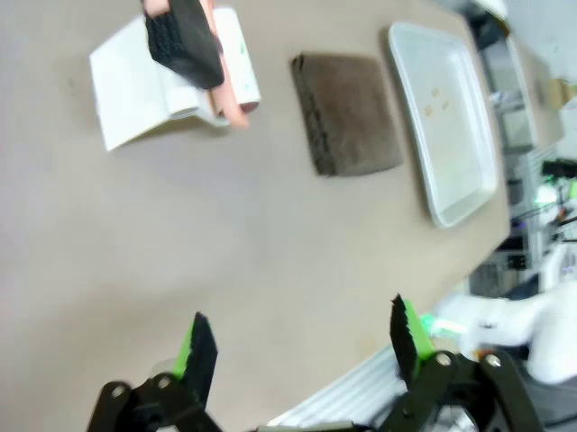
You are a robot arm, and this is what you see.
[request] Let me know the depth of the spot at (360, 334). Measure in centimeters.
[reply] around 45.1 centimeters
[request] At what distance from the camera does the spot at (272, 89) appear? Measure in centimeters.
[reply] around 35.6 centimeters
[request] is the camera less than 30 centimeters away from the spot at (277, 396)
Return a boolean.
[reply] false
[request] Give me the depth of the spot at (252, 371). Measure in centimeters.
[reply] around 35.4 centimeters
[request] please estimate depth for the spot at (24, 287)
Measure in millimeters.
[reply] around 218 millimeters
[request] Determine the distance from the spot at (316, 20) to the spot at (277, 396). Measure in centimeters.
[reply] around 50.7 centimeters
